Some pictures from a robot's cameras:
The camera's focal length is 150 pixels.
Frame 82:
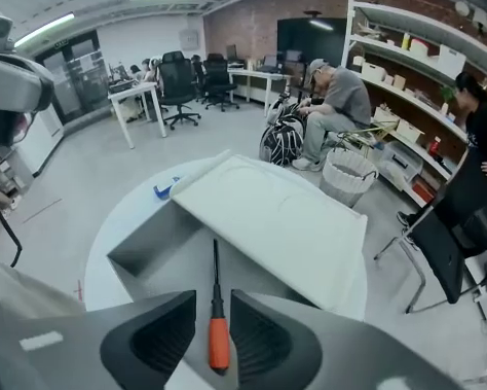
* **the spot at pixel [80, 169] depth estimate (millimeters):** 1493
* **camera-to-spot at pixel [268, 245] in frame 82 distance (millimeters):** 179
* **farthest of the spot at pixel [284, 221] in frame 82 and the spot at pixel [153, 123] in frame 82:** spot at pixel [153, 123] in frame 82
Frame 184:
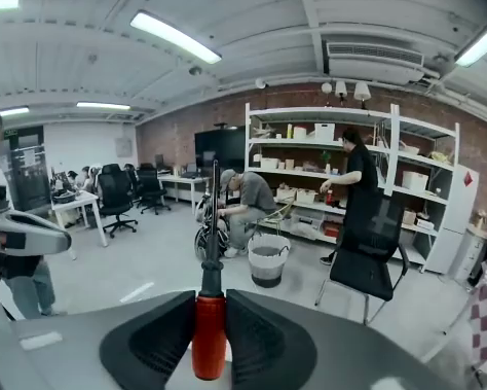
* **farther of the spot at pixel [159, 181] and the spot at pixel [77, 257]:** spot at pixel [159, 181]
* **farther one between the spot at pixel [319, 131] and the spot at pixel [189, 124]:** spot at pixel [189, 124]
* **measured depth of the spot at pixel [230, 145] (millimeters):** 2796
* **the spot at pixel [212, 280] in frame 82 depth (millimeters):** 200
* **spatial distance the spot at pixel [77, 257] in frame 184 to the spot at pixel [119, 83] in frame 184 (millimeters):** 3335
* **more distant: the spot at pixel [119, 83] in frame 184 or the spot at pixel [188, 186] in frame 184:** spot at pixel [188, 186] in frame 184
